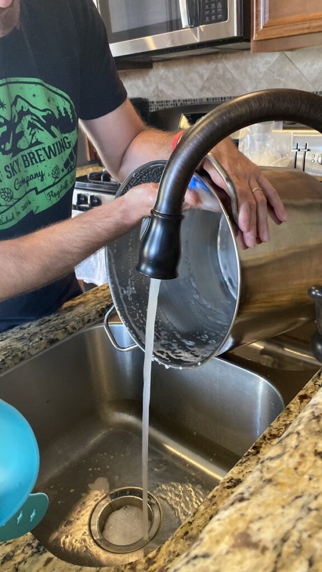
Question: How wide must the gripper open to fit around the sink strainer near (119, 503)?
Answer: 0.118 meters.

